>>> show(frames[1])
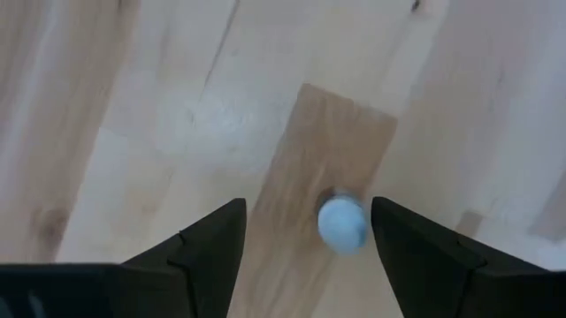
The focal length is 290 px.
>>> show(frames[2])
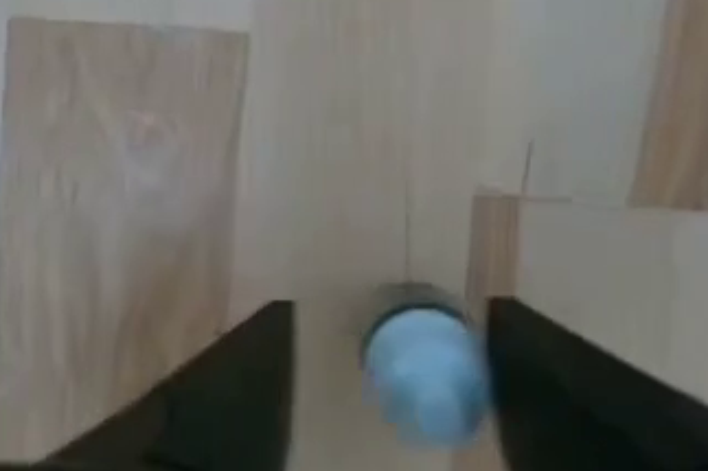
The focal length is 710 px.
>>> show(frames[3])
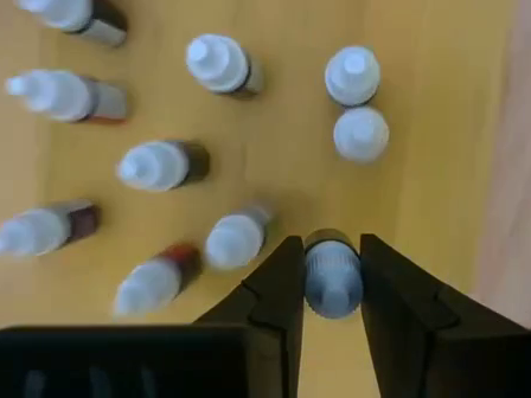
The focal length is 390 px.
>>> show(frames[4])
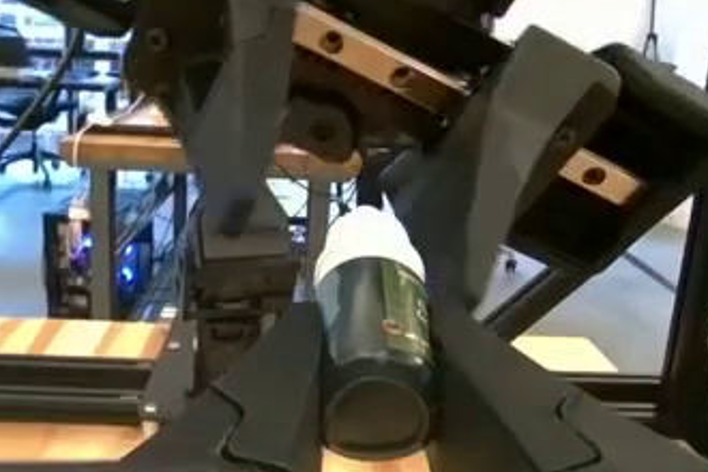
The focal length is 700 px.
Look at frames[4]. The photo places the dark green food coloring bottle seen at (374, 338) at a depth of 8.8 cm.
